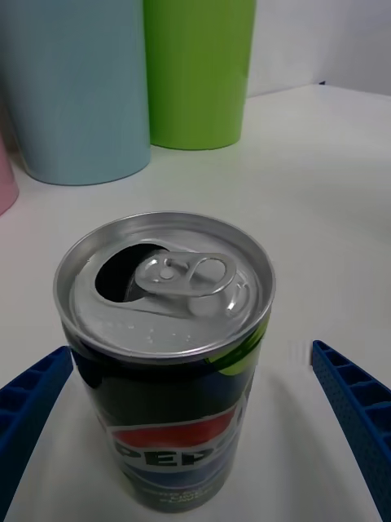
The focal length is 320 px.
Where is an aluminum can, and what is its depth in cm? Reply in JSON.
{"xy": [168, 360], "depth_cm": 6.2}
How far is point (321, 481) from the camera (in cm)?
13.1
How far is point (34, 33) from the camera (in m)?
0.252
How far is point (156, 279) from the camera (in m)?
0.078
